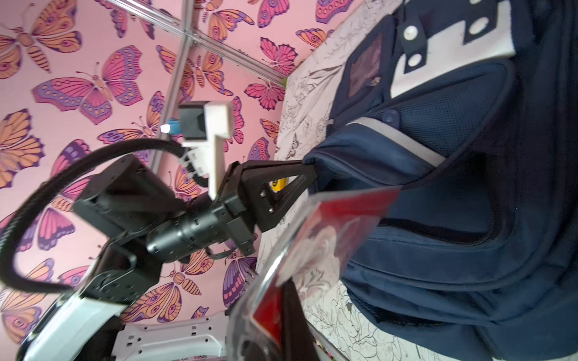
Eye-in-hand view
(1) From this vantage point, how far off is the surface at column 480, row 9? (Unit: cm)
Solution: About 21 centimetres.
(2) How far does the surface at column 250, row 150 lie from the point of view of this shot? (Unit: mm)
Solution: About 825 millimetres.
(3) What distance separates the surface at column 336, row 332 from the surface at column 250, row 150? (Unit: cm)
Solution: About 61 centimetres.
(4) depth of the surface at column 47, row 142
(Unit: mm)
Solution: About 547 millimetres.
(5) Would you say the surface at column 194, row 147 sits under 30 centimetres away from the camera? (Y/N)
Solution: Y.
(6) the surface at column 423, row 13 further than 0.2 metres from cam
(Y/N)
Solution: Y.
